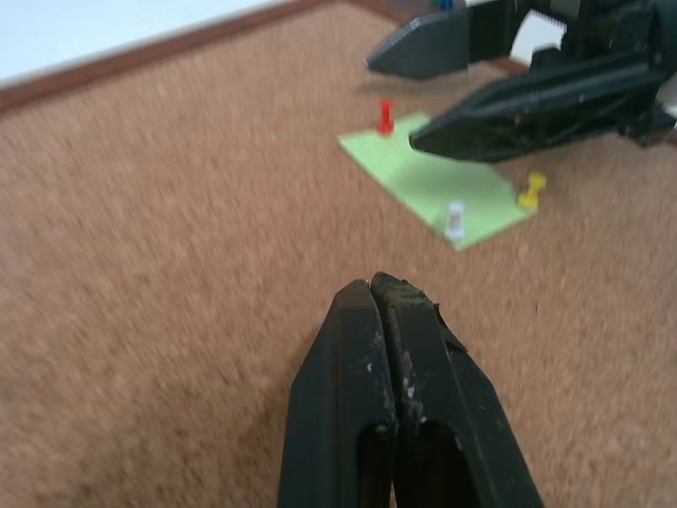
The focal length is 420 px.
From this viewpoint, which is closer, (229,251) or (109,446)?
(109,446)

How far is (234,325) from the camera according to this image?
117 millimetres

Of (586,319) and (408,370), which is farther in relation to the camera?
(586,319)

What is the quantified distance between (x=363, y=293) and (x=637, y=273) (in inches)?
4.88

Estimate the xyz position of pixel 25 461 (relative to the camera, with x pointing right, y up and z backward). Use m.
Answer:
(-0.067, -0.044, -0.089)

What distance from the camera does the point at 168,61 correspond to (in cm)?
20.4

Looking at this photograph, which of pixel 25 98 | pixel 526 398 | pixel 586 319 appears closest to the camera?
pixel 526 398

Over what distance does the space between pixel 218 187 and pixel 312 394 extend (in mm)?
108

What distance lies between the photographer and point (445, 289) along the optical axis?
13.6 cm

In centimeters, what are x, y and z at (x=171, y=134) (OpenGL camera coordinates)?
(-6.7, 4.9, -16.7)

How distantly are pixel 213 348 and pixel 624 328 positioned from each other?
130mm

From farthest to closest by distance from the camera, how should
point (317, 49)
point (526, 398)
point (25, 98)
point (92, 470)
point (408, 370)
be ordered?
point (317, 49), point (25, 98), point (526, 398), point (92, 470), point (408, 370)

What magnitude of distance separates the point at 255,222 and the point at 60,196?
0.07 meters

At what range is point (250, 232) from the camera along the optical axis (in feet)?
0.46

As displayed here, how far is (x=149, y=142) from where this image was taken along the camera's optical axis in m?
0.16

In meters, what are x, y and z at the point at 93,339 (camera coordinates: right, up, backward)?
(-0.064, -0.022, -0.109)

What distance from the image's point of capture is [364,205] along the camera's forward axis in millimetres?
156

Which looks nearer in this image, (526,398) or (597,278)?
(526,398)

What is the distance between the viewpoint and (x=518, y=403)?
113mm

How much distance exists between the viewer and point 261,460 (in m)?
0.10

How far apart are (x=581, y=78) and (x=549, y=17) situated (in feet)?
0.18

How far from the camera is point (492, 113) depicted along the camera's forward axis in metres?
0.15

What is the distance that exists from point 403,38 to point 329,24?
0.09 meters
